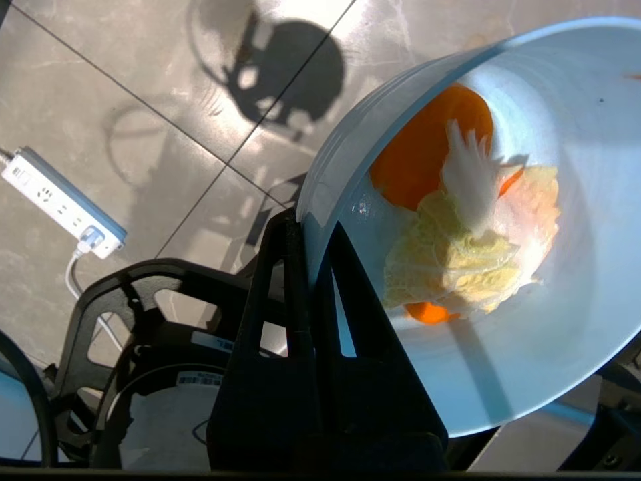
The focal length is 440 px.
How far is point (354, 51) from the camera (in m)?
0.61
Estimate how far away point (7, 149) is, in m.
0.69
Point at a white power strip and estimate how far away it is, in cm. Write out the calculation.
Position in the image: (32, 176)
Endpoints: (12, 159), (118, 248)
Size in pixels = √((118 - 12)² + (248 - 159)²) = 138 px
Real size ≈ 20.8 cm
Depth = focal length × real size / size in pixels = 440 × 20.8 / 138 = 66.3 cm
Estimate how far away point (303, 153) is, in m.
0.68
